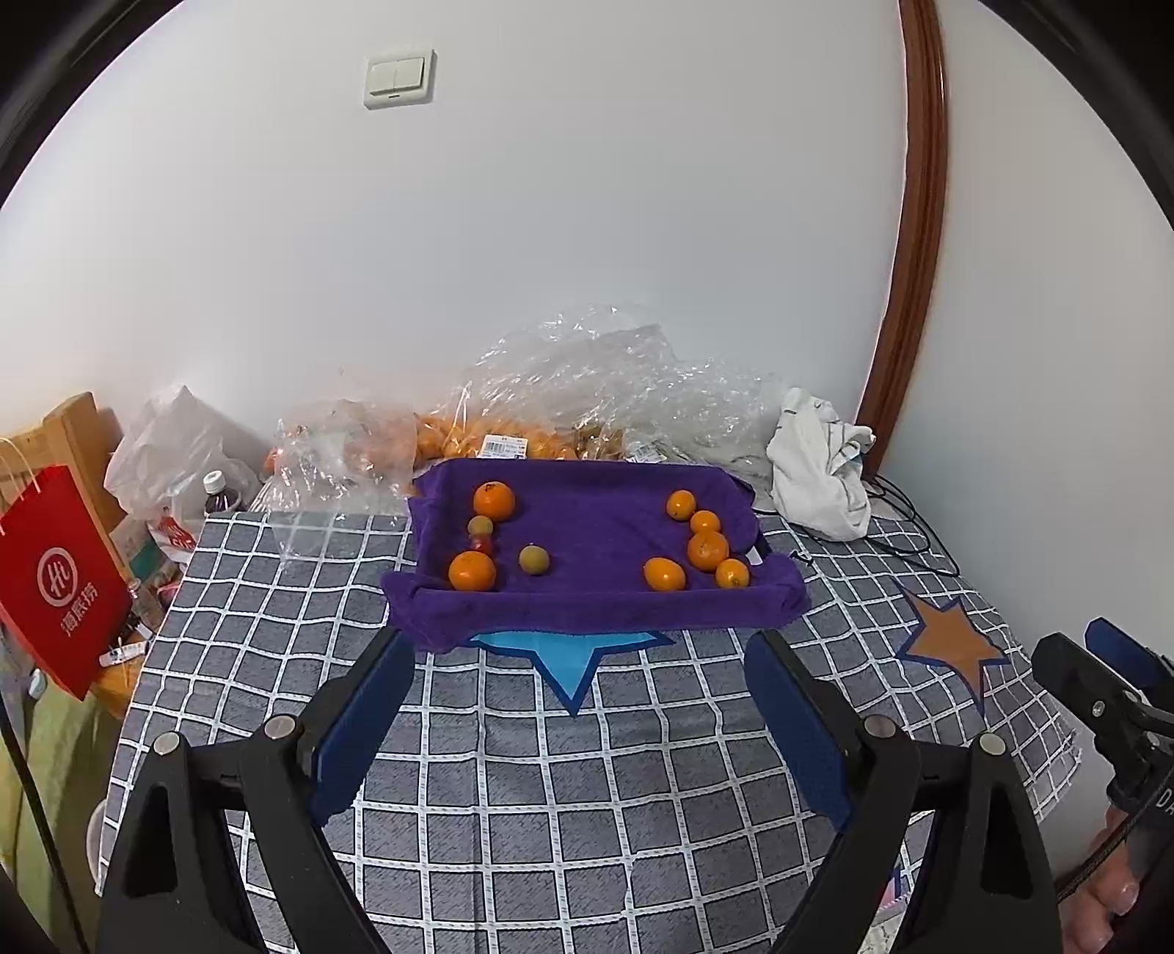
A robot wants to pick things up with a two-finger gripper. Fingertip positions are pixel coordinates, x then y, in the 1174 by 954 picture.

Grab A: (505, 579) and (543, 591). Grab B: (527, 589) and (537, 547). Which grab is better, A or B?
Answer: B

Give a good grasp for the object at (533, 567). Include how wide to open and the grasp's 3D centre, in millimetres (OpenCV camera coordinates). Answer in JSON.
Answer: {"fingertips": [[515, 562], [552, 573]], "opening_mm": 36, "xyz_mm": [-42, 52, 404]}

